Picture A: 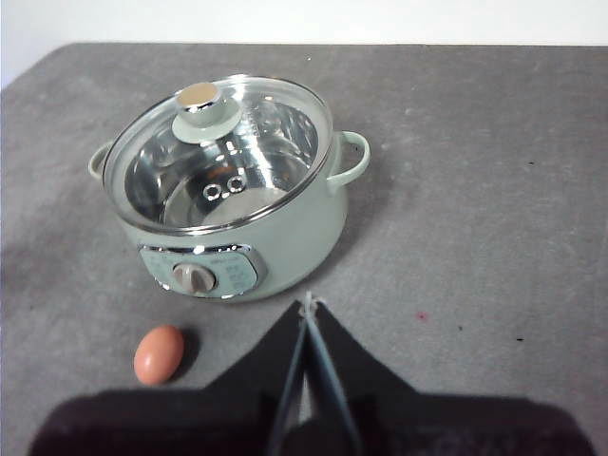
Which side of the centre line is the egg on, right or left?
Left
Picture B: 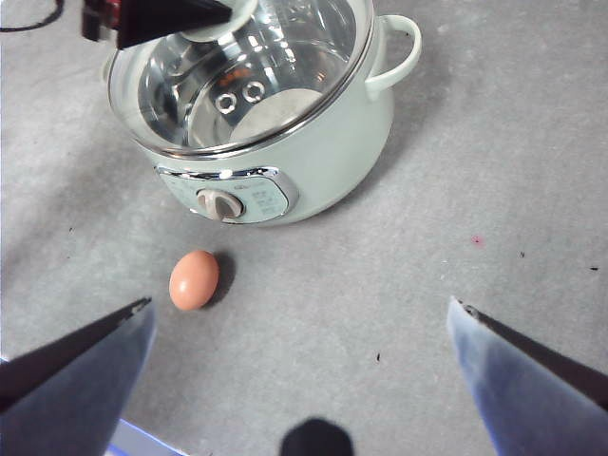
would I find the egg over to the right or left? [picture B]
Left
